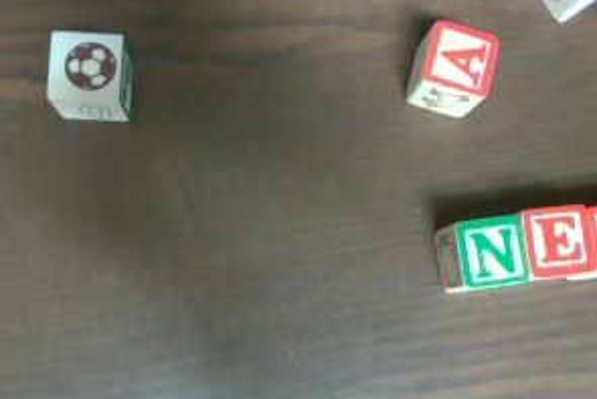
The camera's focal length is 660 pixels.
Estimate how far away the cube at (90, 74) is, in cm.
28.0
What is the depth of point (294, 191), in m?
0.311
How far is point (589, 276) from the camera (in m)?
0.318
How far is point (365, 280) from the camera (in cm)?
30.9
